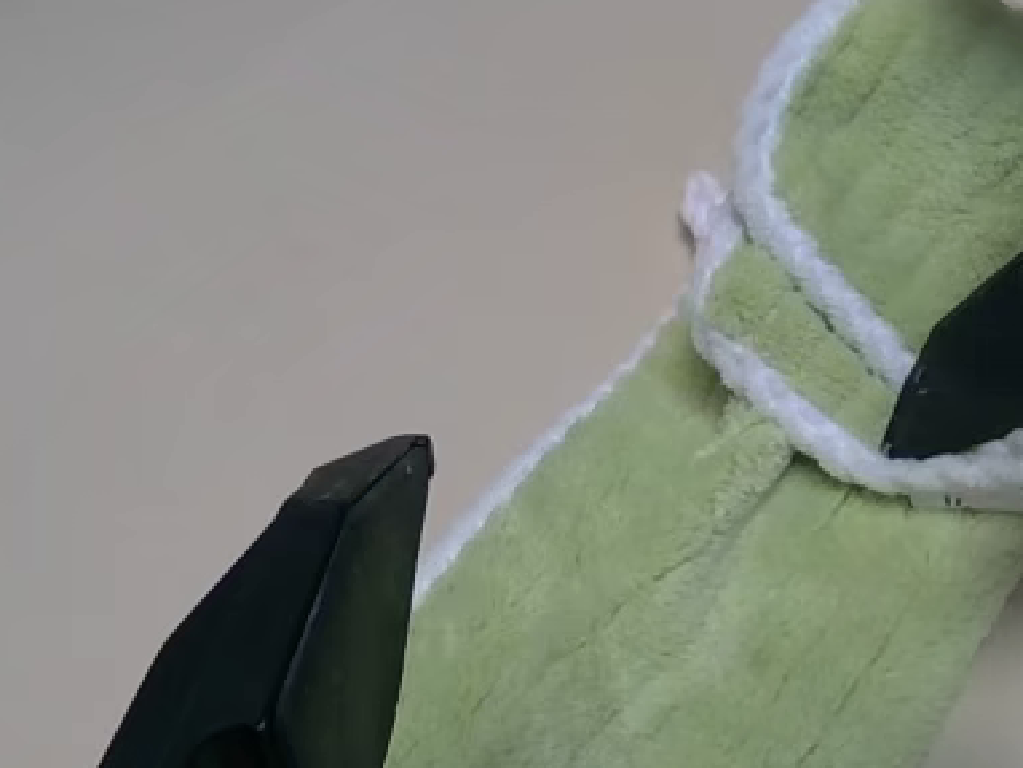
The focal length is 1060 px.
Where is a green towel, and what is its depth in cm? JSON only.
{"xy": [697, 638], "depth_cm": 21.2}
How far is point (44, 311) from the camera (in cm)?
37.5
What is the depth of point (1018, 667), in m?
0.202
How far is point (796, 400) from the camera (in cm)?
23.2
